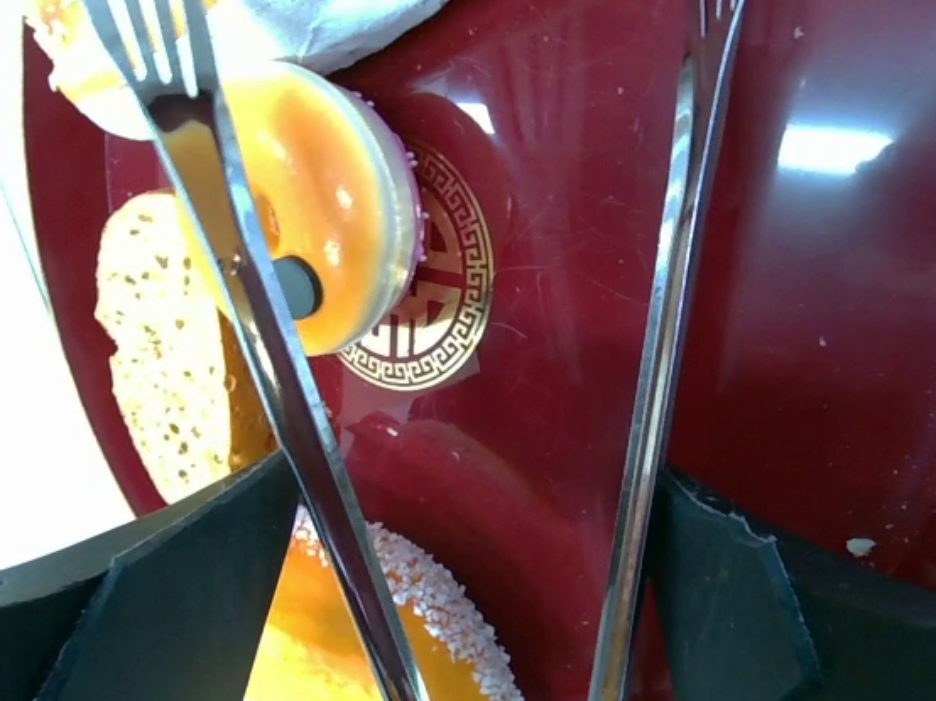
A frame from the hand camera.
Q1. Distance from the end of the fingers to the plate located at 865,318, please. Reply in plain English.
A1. Straight-line range from the fingertips to the plate located at 865,318: 86 millimetres.

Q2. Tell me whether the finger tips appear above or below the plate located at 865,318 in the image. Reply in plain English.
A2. In the image, the finger tips are below the plate located at 865,318.

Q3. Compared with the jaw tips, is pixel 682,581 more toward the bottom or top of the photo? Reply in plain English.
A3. Pixel 682,581 is nearer the bottom of the photo than the jaw tips.

